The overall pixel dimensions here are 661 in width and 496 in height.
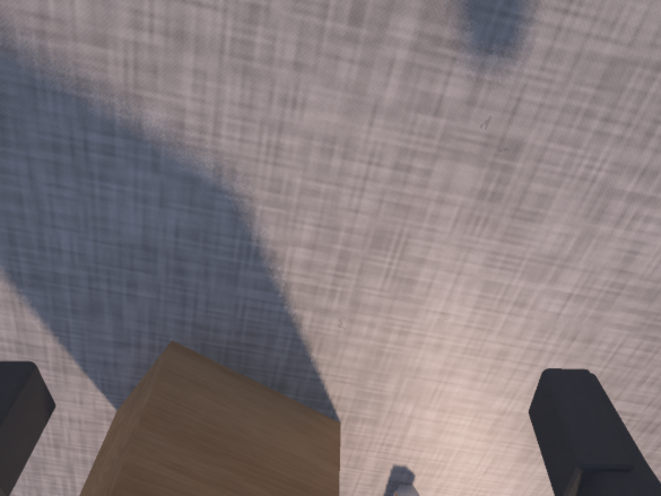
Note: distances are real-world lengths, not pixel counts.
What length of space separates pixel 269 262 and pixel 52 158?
56 mm

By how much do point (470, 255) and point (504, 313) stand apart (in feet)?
0.07

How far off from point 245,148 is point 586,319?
4.07 inches

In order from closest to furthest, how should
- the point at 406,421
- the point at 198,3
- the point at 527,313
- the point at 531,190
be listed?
the point at 198,3 < the point at 531,190 < the point at 527,313 < the point at 406,421

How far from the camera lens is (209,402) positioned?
0.15 metres

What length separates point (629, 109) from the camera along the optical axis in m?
0.12

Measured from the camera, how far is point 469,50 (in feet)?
0.36

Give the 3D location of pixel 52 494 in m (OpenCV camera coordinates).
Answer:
(-0.106, 0.094, 0.207)

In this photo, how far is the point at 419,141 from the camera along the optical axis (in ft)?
0.40

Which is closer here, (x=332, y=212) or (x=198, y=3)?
(x=198, y=3)

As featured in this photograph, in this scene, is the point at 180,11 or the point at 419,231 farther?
the point at 419,231

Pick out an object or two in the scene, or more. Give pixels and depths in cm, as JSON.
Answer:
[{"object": "block", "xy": [211, 454], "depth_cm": 14.1}]

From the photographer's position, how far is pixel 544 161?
12.3 centimetres

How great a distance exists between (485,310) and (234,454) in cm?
7.9

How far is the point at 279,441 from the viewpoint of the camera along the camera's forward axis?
0.16 metres

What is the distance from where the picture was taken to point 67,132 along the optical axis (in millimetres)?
124

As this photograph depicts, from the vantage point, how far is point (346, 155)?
12.4cm

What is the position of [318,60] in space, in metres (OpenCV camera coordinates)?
(-0.003, -0.039, 0.113)
